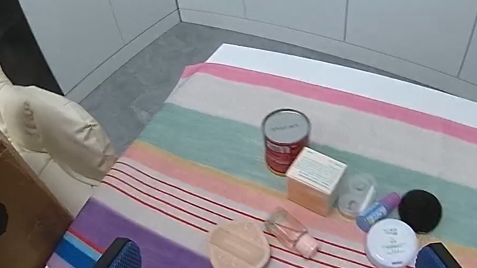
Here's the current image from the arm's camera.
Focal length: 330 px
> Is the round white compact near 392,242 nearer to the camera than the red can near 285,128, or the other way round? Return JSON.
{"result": "round white compact"}
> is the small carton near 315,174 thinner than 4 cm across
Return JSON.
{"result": false}
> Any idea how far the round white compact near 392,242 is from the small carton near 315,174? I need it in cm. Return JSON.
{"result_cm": 11.0}
